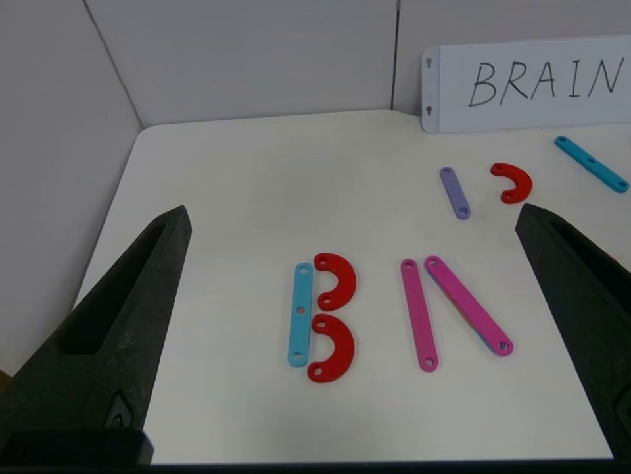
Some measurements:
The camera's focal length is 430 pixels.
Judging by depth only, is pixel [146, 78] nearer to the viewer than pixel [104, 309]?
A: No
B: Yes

A

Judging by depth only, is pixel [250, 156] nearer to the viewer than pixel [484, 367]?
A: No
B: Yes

A

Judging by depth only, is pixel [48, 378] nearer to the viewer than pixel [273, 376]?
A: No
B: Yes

B

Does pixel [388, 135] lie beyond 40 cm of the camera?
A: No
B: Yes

B

